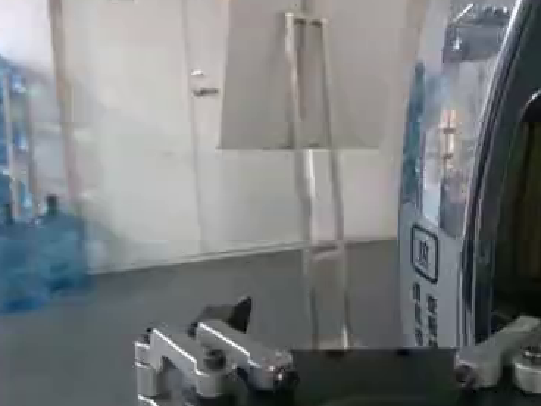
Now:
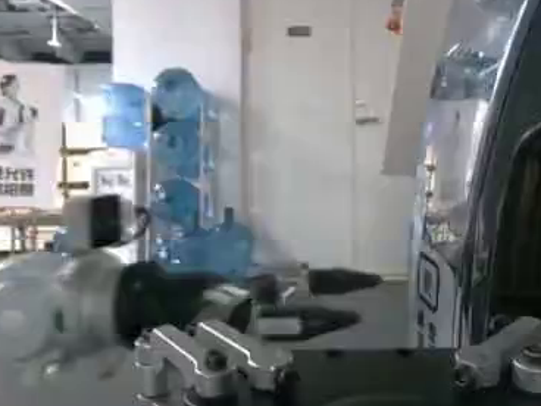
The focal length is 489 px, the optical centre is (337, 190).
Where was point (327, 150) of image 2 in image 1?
[162, 125]
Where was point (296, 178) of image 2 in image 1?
[129, 157]
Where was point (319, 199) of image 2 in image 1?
[158, 178]
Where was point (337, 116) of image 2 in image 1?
[172, 88]
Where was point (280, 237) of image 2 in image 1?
[116, 223]
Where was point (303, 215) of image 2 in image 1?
[141, 197]
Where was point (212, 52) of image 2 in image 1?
[11, 13]
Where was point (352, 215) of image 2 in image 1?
[195, 193]
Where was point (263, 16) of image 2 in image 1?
out of view
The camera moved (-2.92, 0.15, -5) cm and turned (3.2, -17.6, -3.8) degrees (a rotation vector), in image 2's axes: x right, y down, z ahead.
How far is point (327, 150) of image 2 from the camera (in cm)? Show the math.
Match in image 1: (162, 125)
Lens distortion: small
With the camera's turn undone = (162, 125) rotated by (-3.2, 17.6, 3.8) degrees = (323, 150)
Disparity in x = 323 - 327 = -4 px, too small to triangulate
Depth ≈ 352.0 cm
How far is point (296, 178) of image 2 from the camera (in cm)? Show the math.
Match in image 1: (129, 157)
Lens distortion: small
With the camera's turn undone = (129, 157) rotated by (-3.2, 17.6, 3.8) degrees = (292, 178)
Disparity in x = 292 - 296 = -4 px, too small to triangulate
Depth ≈ 352.5 cm
